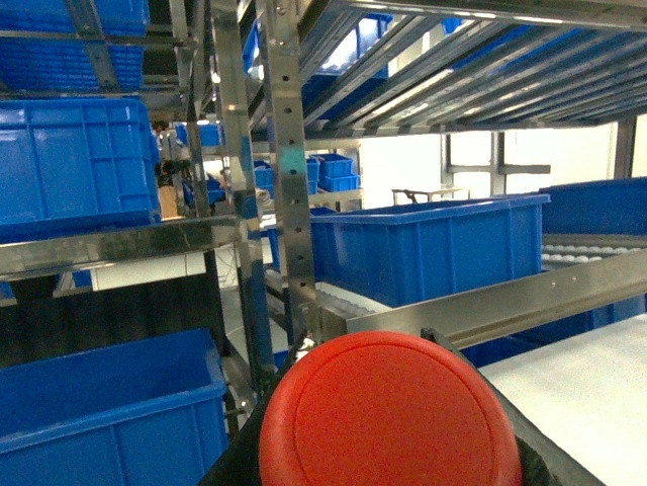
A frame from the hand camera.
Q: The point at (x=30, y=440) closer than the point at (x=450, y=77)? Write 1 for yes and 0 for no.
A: 1
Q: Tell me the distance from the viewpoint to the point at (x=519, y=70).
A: about 101.8 centimeters
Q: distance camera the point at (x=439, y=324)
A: about 65.7 centimeters
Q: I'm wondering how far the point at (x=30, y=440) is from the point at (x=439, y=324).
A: about 56.3 centimeters
